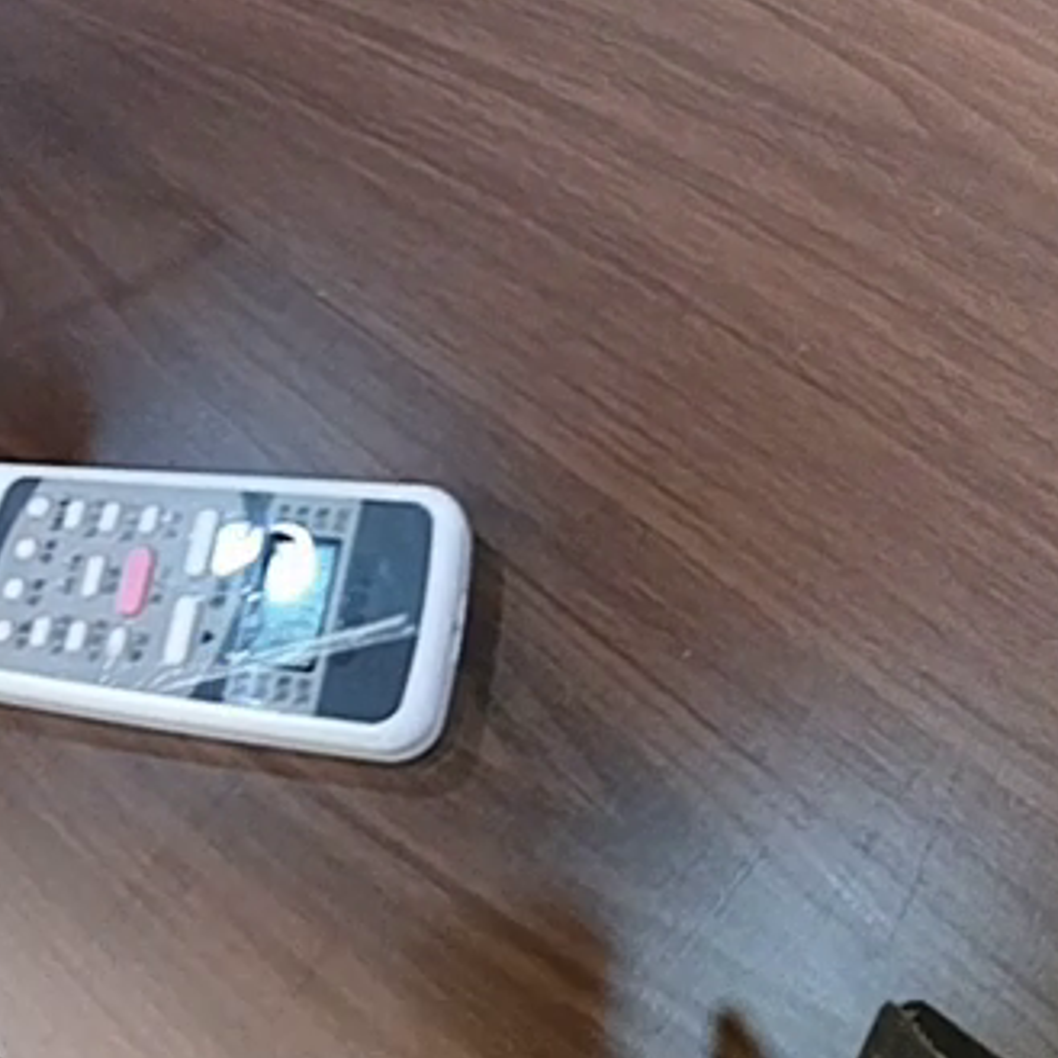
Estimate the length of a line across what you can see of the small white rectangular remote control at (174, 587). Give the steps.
Real span ≈ 5.4 cm
Edges: (157, 729), (189, 474)
Span in pixels = √((189 - 157)² + (729 - 474)²) = 257 px
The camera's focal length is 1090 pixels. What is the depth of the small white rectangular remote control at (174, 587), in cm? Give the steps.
Distance from the camera = focal length · real span / span in pixels = 1090 · 5.4 / 257 = 22.9 cm
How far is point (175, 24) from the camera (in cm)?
32.6
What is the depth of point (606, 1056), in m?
0.175
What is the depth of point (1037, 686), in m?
0.185
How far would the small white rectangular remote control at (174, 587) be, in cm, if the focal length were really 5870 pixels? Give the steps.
Distance from the camera = focal length · real span / span in pixels = 5870 · 5.4 / 257 = 123.3 cm
